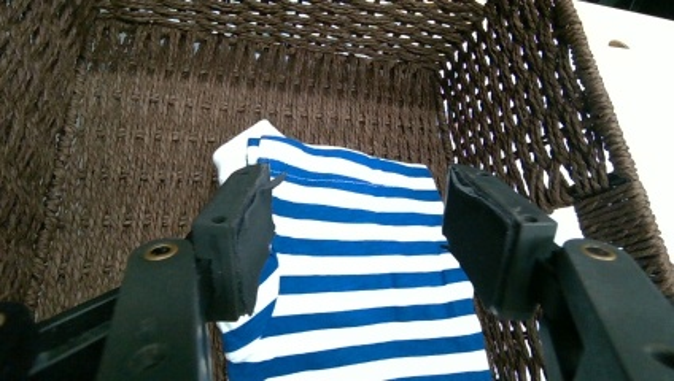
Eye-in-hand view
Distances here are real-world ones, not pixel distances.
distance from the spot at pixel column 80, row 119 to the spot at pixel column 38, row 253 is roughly 7.8 centimeters
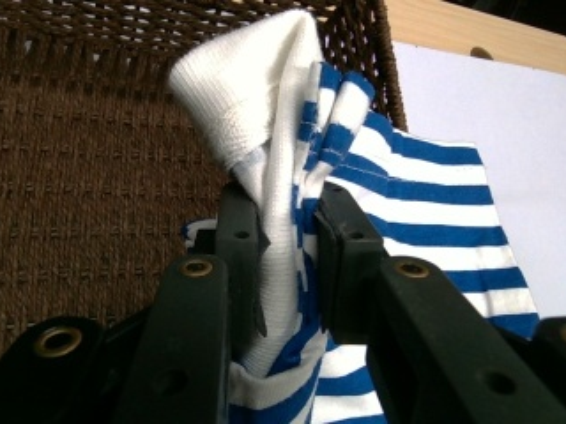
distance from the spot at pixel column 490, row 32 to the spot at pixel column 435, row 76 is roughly 19.3 centimeters
